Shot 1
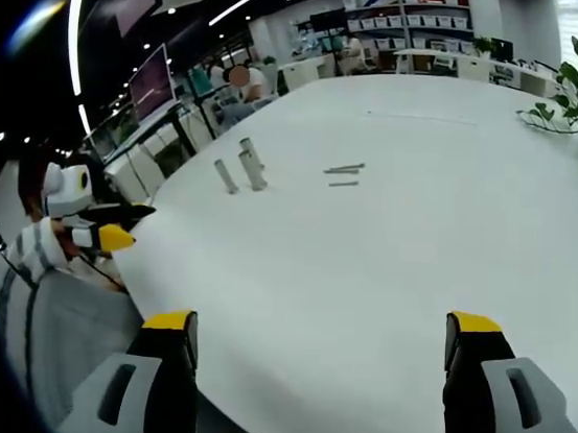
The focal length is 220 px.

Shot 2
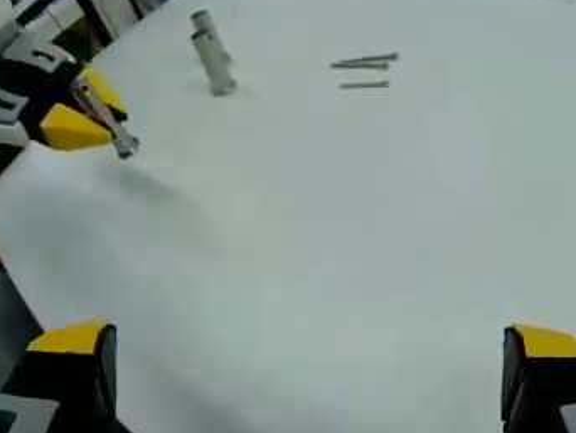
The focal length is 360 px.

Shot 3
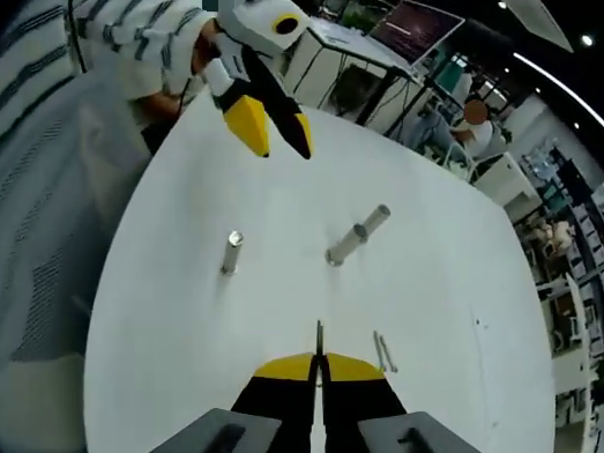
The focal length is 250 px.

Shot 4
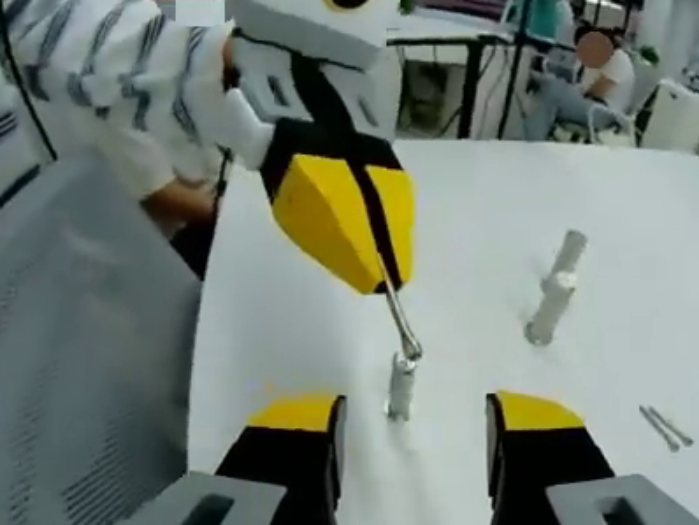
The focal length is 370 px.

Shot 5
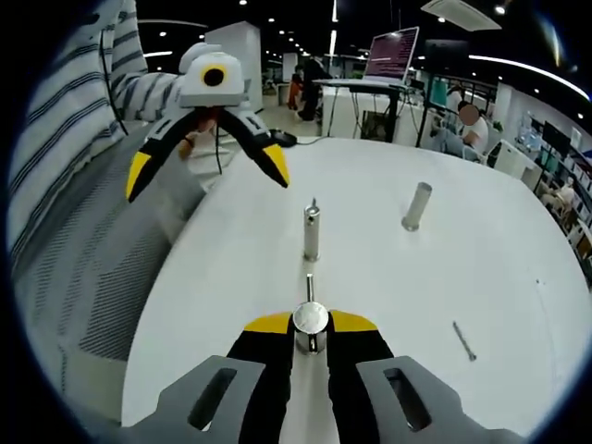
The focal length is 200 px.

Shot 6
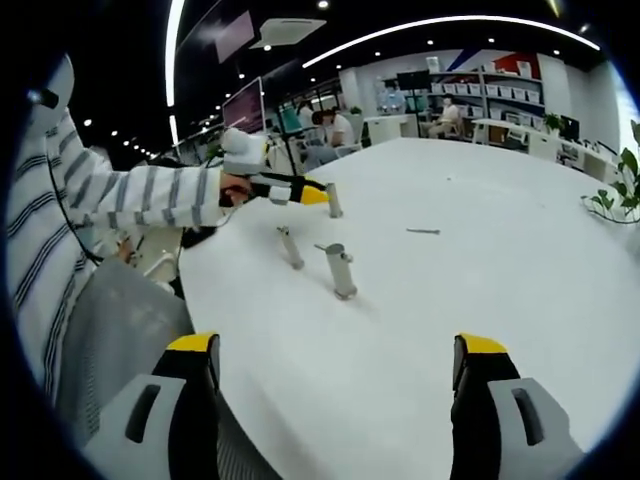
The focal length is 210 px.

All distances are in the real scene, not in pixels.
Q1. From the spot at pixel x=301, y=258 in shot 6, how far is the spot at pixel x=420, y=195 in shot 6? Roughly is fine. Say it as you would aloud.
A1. two hundred seventy-seven millimetres

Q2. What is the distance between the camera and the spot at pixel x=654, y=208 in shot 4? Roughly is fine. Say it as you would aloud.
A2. four hundred thirty millimetres

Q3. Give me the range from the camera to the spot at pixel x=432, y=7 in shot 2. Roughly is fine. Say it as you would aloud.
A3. three hundred thirty-three millimetres

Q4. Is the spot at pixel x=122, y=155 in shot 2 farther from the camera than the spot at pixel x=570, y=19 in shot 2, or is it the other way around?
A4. the spot at pixel x=570, y=19 in shot 2

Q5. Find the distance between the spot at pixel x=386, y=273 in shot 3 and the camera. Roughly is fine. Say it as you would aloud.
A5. three hundred thirty-two millimetres

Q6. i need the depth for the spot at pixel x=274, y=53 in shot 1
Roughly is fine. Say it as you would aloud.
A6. four thousand four hundred sixteen millimetres

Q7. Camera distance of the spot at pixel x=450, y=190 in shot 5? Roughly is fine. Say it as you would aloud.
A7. three hundred twenty-two millimetres

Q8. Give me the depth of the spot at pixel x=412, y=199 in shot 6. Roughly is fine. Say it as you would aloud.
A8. three hundred ninety-eight millimetres

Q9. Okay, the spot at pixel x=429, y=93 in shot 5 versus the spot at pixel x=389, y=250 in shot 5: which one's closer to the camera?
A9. the spot at pixel x=389, y=250 in shot 5

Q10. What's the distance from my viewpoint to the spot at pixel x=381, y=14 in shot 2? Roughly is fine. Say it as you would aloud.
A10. three hundred forty-seven millimetres

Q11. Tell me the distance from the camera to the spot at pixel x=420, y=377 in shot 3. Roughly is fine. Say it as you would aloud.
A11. two hundred fifty-four millimetres

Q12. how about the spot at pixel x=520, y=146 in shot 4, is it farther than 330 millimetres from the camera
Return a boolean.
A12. true

